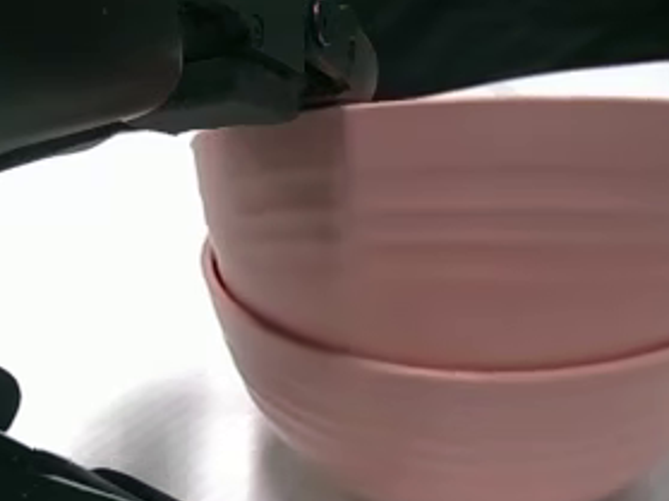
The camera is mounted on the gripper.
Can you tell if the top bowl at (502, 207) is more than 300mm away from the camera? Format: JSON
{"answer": false}
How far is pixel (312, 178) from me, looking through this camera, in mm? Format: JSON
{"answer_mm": 162}
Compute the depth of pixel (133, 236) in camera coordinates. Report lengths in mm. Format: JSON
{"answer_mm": 365}
